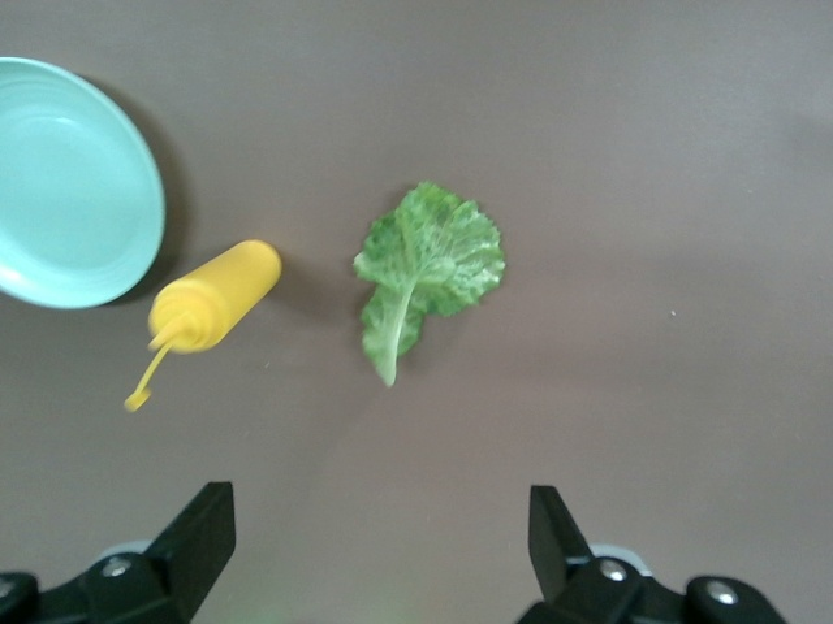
Suppose a caption reads 'the yellow squeeze bottle at x=198, y=308 appears on the right side of the lettuce leaf at x=432, y=254'. Is the caption in error?
yes
To hide the yellow squeeze bottle at x=198, y=308, which half of the photo should you cover, the right or left?
left
